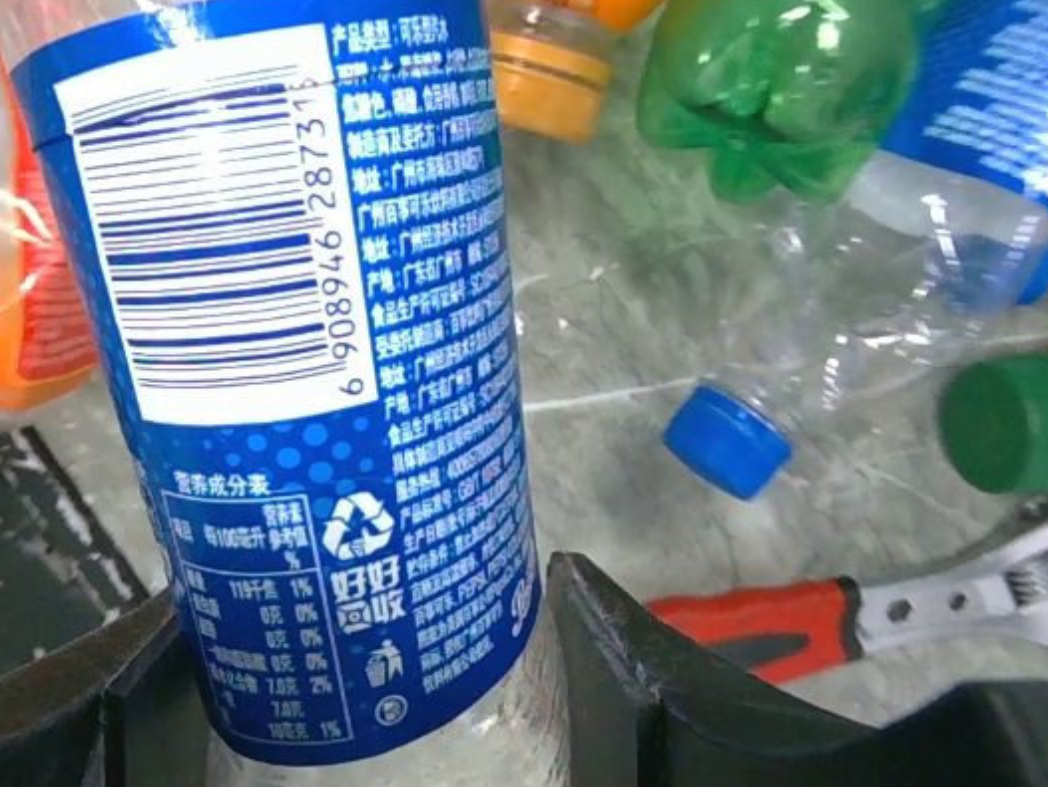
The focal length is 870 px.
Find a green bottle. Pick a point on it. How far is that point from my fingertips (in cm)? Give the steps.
Where the fingertips would meet: at (406, 569), depth ~ 14.9 cm
Green bottle: at (780, 74), depth ~ 19.3 cm
Forward = object depth - fingertip depth = 19.3 - 14.9 = 4.4 cm
Right of the fingertips ~ 8.2 cm
Down from the fingertips ~ -10.5 cm
Straight-line distance = sqrt(forward**2 + right**2 + down**2) = sqrt(4.4**2 + 8.2**2 + (-10.5)**2) = 14.0 cm
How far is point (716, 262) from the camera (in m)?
0.256
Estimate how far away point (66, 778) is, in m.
0.072
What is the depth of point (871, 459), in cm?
27.6
